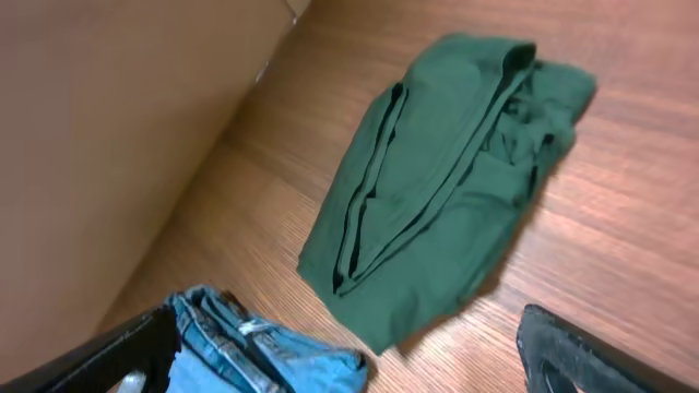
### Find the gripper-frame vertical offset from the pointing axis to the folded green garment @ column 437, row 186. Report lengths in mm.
Down by 21 mm.

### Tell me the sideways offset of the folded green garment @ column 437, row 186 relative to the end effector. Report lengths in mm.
Right by 56 mm.

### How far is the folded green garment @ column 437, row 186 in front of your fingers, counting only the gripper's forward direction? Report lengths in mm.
137 mm.

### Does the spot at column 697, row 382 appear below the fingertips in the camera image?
Yes.

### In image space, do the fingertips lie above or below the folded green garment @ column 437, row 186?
Below.

